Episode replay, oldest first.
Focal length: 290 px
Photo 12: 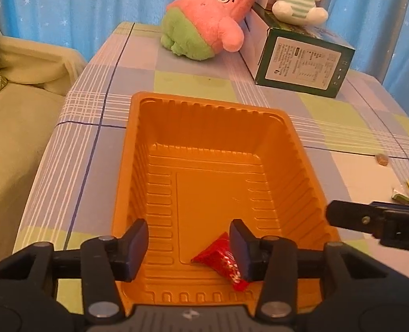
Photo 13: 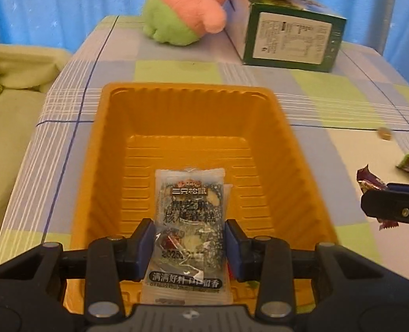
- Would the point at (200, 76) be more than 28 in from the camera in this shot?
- no
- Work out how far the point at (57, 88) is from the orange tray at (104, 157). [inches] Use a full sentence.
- distance from the point at (57, 88) to the orange tray at (104, 157) is roughly 9.5 in
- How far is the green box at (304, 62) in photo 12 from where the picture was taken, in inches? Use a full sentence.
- The distance from the camera to the green box at (304, 62) in photo 12 is 21.7 in.
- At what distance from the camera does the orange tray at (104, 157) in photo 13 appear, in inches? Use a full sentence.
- Looking through the camera, the orange tray at (104, 157) in photo 13 is about 10.8 in away.
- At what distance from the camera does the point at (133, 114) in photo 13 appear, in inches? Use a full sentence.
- From the lens, the point at (133, 114) in photo 13 is about 14.1 in away.
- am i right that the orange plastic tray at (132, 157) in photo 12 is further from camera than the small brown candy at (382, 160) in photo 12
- no
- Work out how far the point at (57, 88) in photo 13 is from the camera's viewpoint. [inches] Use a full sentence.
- Along the camera's viewing axis, the point at (57, 88) in photo 13 is 16.9 in out.
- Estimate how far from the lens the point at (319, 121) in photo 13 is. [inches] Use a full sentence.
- The photo places the point at (319, 121) in photo 13 at a depth of 17.7 in.
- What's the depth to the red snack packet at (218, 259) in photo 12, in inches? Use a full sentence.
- The range from the camera to the red snack packet at (218, 259) in photo 12 is 10.7 in.
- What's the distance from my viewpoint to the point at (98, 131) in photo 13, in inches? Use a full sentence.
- The distance between the lens and the point at (98, 131) in photo 13 is 11.1 in.
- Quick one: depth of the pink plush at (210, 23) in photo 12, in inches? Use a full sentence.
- The pink plush at (210, 23) in photo 12 has a depth from the camera of 21.2 in.
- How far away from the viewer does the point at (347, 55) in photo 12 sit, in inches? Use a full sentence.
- The camera depth at the point at (347, 55) in photo 12 is 21.4 in.
